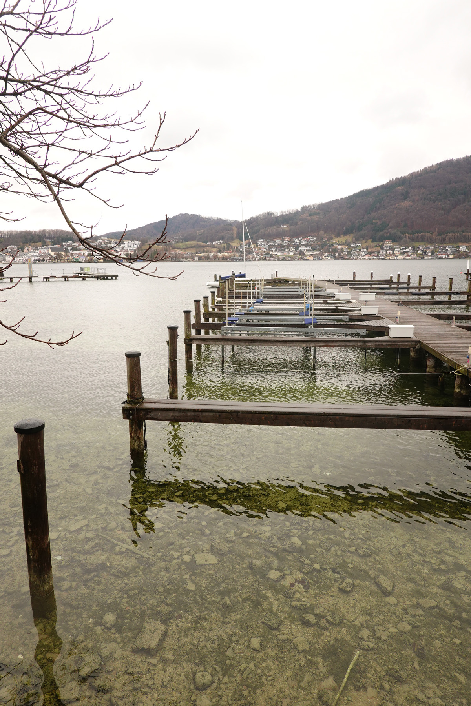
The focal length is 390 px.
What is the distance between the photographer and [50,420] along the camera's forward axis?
949 cm

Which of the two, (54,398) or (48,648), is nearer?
(48,648)

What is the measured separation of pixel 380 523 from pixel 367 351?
12331mm

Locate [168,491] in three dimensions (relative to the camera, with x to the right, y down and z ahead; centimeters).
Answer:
(-111, 228, 643)

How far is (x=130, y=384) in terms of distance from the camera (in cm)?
656

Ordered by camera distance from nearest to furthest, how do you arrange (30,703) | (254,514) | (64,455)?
(30,703)
(254,514)
(64,455)

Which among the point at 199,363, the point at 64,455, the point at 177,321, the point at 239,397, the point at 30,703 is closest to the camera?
the point at 30,703

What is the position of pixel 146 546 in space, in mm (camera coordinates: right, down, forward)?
(-1158, 2524, 5090)

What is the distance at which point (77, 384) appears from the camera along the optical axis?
40.7 feet

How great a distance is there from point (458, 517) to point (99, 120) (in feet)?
22.4

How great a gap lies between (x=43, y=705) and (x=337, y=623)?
8.79ft

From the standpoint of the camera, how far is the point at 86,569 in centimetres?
466

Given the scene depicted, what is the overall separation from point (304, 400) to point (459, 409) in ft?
15.3

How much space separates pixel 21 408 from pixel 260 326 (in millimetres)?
8889

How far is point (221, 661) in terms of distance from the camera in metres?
3.57

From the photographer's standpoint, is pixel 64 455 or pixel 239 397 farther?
pixel 239 397

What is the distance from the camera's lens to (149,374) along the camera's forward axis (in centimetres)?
1348

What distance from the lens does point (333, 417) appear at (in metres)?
6.27

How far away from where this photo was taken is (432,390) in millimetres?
11727

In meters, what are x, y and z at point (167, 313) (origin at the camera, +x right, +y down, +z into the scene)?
(-5.56, -3.17, 31.69)

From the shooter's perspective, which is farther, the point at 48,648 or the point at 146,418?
the point at 146,418

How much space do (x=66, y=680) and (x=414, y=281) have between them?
268ft

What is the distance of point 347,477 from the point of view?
6.78 metres
